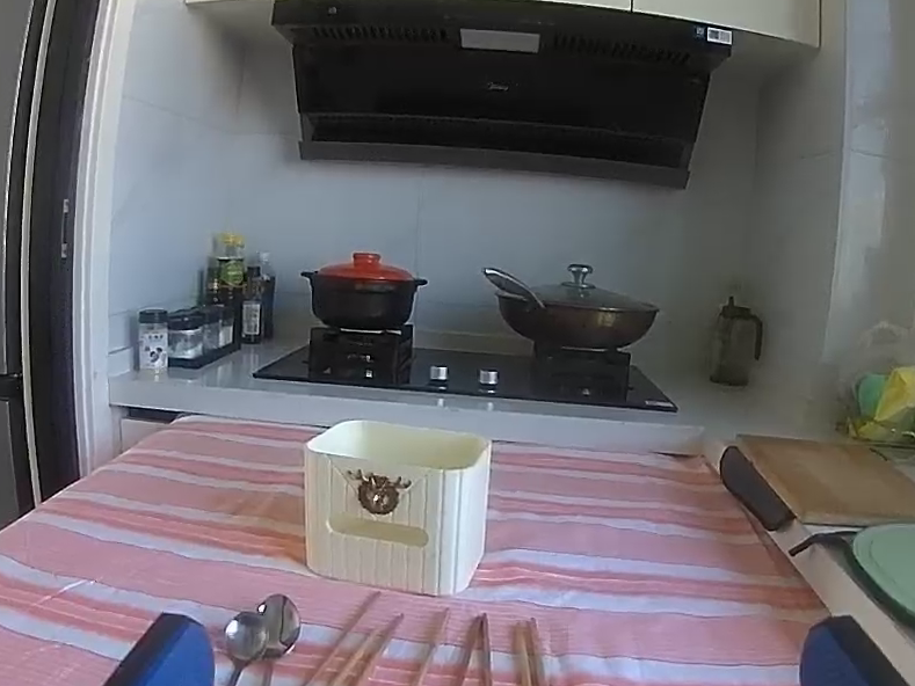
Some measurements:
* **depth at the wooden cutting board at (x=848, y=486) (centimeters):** 79.2
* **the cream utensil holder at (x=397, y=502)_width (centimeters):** 16.8
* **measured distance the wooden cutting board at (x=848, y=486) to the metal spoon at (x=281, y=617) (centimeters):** 65.4
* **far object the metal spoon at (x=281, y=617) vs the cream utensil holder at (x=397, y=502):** cream utensil holder
